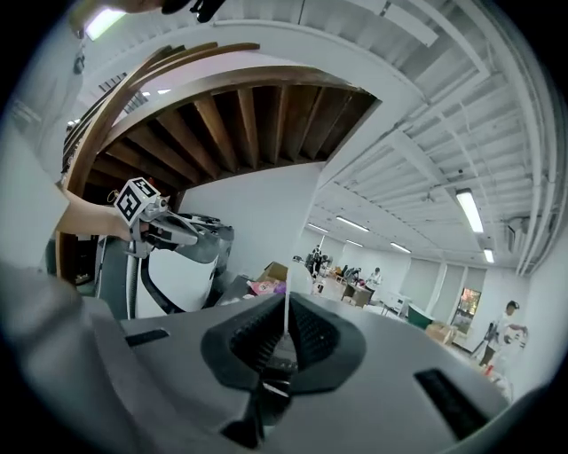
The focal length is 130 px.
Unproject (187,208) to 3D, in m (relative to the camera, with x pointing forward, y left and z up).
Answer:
(1.614, 1.386, 0.257)

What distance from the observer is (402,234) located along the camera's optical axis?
331.2 centimetres

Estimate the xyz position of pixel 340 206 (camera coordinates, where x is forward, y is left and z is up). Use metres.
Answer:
(3.580, -1.497, 0.590)

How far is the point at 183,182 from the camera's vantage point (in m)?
1.55

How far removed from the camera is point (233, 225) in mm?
1716

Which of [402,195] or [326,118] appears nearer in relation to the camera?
[326,118]

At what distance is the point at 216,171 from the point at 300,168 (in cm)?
116.2

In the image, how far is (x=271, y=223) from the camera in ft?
5.94

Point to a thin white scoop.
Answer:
[287,301]

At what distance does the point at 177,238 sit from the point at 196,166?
161.3 cm

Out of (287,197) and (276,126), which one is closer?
(276,126)

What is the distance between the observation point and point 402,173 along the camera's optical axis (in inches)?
57.58

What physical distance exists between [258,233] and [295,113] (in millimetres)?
1433

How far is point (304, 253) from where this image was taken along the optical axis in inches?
231.33

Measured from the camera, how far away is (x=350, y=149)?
4.219 ft

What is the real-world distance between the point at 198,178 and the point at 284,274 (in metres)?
1.68

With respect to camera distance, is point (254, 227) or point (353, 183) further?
point (353, 183)

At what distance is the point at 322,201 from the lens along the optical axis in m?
3.82
